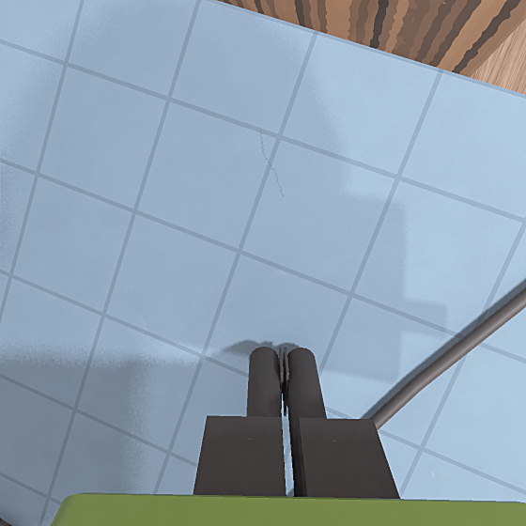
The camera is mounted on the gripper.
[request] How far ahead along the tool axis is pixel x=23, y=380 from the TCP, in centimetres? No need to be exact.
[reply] 2 centimetres along the approach axis.
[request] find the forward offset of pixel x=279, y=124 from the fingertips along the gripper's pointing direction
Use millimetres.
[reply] About 30 millimetres along the axis.
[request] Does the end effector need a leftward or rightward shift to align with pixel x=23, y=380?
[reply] Looks like left.
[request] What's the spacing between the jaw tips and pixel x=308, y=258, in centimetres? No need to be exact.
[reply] roughly 4 centimetres
